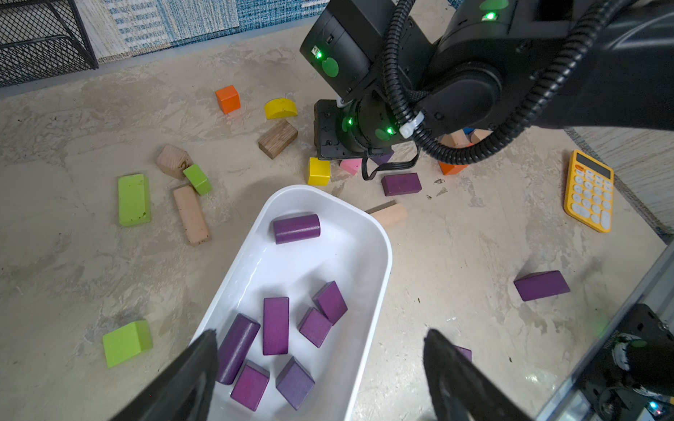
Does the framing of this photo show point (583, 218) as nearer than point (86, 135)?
No

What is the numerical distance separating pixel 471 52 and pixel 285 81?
0.343 meters

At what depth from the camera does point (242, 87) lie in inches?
15.43

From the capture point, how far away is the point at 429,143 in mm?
174

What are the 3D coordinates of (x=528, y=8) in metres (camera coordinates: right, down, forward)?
(0.109, -0.109, 0.142)

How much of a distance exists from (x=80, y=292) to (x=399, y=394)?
0.386 m

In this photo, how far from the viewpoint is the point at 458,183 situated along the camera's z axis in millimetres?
429

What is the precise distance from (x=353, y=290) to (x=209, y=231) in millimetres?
202

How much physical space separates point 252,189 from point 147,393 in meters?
0.297

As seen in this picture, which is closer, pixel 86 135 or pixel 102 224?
pixel 102 224

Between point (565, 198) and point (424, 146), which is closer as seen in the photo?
point (424, 146)

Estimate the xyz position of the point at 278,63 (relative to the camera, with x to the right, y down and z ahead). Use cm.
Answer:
(-10.7, -24.9, 42.5)

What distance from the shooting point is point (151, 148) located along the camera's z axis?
1.071 feet

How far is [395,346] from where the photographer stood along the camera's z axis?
0.321 metres

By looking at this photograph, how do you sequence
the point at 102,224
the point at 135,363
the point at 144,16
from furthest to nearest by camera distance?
the point at 144,16 → the point at 102,224 → the point at 135,363

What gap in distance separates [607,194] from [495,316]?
0.342m

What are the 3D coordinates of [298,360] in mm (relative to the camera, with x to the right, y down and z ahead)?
(-47, 163, 288)

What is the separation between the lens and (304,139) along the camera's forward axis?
15.27 inches

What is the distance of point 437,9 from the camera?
59.2cm

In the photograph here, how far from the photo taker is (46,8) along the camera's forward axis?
0.880ft

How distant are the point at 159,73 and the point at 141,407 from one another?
1.520 feet

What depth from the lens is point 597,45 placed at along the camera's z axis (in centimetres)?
12.1

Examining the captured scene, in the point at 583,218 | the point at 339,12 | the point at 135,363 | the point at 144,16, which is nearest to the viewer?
the point at 339,12
